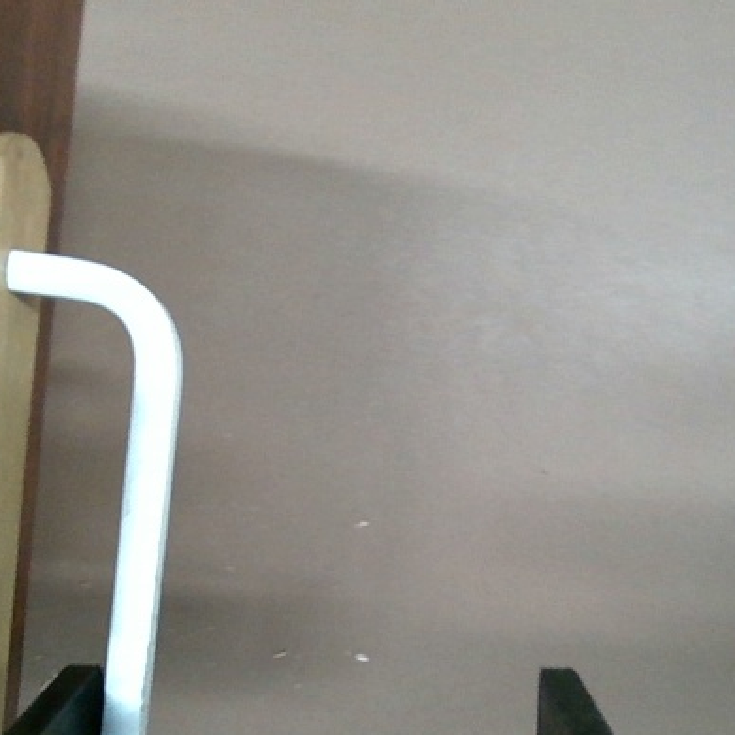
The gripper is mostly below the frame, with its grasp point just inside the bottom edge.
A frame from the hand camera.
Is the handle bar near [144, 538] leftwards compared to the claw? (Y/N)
Y
